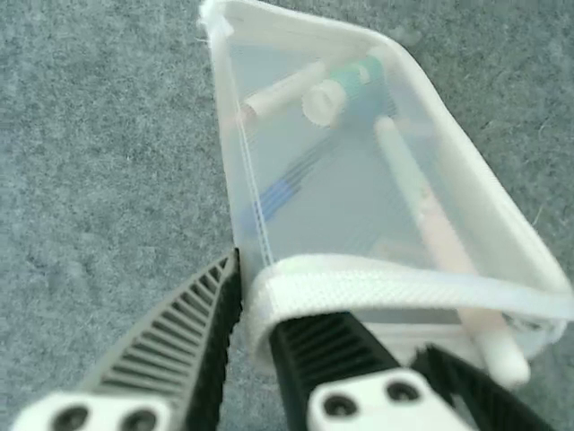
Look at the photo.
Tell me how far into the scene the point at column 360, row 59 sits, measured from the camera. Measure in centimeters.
26.7 centimeters from the camera.
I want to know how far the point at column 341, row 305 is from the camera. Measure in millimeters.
105 millimeters, roughly.
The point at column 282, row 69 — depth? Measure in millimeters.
It's 257 millimeters away.
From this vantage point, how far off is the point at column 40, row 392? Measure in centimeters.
Approximately 25.4 centimeters.
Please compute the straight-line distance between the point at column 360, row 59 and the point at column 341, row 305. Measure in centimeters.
They're about 20.8 centimeters apart.
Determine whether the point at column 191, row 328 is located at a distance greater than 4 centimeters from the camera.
Yes.
